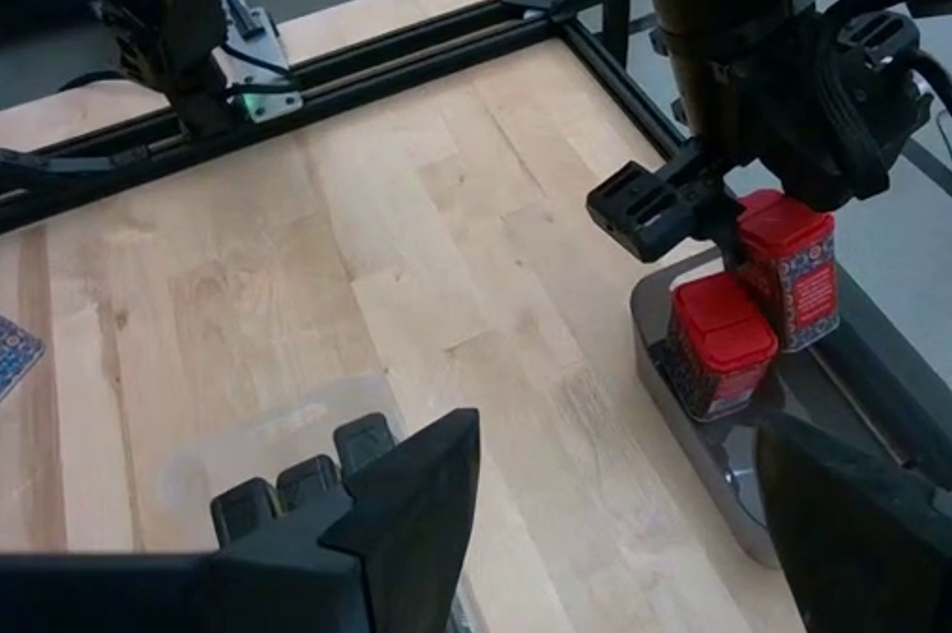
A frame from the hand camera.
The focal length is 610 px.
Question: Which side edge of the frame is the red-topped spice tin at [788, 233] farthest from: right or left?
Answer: Left.

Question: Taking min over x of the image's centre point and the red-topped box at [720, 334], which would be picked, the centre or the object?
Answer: The centre.

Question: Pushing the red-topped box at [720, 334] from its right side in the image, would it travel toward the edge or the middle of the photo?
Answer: The middle.

